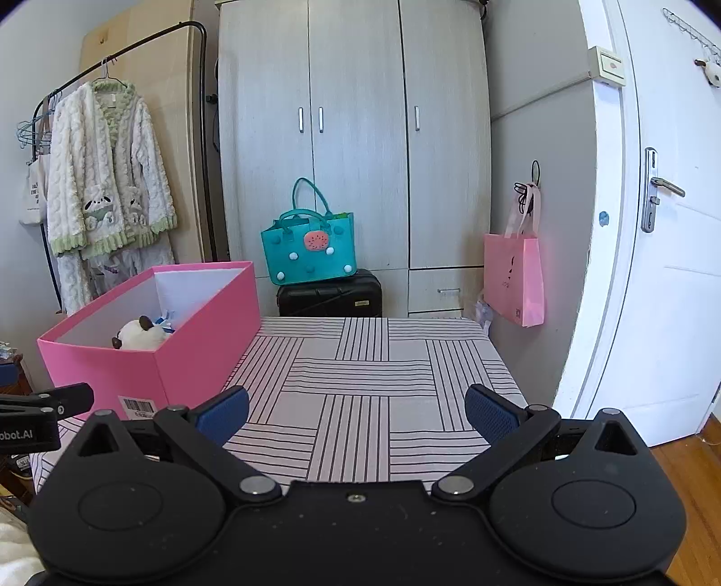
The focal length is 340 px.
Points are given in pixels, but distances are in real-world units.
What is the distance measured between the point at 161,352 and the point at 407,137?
1.122 m

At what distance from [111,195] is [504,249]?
50.85 inches

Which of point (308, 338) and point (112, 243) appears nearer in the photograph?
point (308, 338)

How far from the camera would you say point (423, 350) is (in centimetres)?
44.9

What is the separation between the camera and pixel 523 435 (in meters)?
0.076

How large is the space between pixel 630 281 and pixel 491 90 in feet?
3.022

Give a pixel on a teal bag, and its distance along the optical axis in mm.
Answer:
(309, 245), 1021 mm

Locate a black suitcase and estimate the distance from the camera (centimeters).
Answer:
(328,295), 106.0 centimeters

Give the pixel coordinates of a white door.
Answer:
(666, 225)

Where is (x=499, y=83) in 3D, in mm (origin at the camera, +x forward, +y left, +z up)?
(972, -543, 873)

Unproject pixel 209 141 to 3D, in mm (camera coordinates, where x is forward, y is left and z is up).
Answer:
(1226, 637, 746)

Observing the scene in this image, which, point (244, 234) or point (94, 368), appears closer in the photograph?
point (94, 368)

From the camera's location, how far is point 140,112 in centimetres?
89.2

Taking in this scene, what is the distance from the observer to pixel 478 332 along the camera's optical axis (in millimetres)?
491

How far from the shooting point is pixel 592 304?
676mm

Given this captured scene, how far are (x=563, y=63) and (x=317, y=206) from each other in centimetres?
93.7

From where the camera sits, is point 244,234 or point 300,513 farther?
point 244,234

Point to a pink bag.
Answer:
[514, 280]

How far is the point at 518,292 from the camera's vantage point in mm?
883

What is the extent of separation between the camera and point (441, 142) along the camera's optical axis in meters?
1.093

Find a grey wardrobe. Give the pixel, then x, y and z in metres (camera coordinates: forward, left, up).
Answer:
[355, 135], at (1.067, 0.002, 0.626)

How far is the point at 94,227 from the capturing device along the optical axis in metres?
0.799
